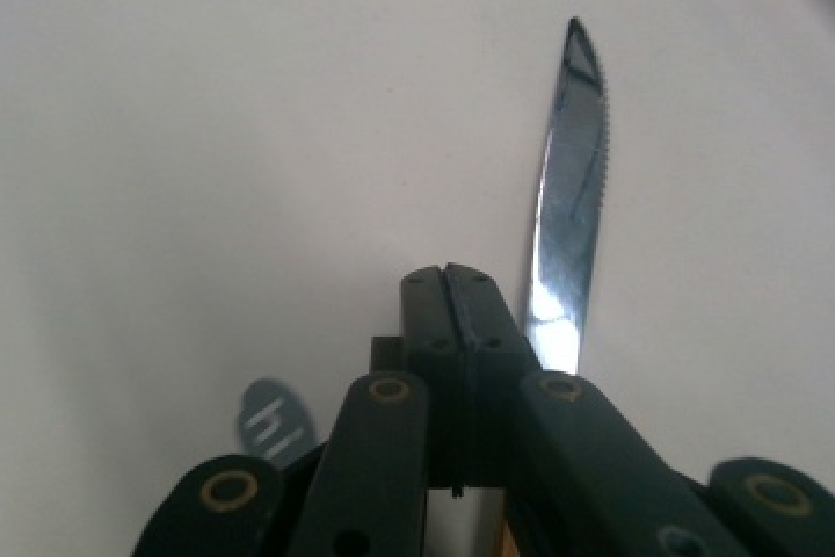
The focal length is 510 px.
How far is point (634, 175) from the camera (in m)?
0.125
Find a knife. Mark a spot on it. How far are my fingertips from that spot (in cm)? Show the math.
Where the fingertips would meet: pixel (435, 316), depth ≈ 11.2 cm
Knife: pixel (569, 219), depth ≈ 12.4 cm
Ahead = object depth - fingertip depth = 12.4 - 11.2 = 1.2 cm
Right of the fingertips ≈ 3.4 cm
Down from the fingertips ≈ -2.3 cm
Distance = sqrt(ahead^2 + right^2 + down^2) = sqrt(1.2^2 + 3.4^2 + (-2.3)^2) = 4.3 cm
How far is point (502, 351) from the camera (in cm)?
7.8
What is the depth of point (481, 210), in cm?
12.6
